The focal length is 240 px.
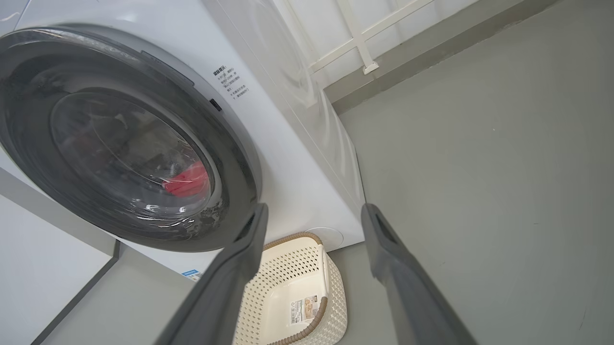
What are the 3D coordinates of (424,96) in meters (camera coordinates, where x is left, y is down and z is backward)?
(-0.478, -0.392, -0.937)

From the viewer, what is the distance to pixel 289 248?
1.993 feet

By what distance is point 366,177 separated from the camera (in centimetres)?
80.1

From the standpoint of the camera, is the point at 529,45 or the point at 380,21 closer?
the point at 529,45

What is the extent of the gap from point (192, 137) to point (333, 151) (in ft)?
1.093

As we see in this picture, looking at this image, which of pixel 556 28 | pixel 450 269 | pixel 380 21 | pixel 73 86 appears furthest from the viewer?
pixel 380 21

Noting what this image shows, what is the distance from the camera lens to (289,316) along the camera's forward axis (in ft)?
1.997

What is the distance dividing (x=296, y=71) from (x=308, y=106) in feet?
0.348

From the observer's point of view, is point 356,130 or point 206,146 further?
point 356,130

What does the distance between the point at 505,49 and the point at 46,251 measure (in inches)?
107.89

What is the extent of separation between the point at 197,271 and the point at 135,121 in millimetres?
491

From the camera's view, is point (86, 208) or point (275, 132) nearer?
point (275, 132)

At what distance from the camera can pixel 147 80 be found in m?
0.297

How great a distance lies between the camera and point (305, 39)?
1.183 meters

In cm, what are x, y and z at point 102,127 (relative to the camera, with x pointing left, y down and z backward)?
(41.5, -13.3, -46.1)

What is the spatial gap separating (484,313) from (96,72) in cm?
71.8

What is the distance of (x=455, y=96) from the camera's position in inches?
32.69

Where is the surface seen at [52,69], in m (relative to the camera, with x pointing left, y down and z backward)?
(0.346, -0.168, -0.295)

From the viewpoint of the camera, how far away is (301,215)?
0.544 meters

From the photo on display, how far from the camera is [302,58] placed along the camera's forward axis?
2.275ft

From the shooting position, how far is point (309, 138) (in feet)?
1.491

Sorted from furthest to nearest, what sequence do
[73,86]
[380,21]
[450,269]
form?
[380,21], [450,269], [73,86]

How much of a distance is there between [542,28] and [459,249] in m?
0.970
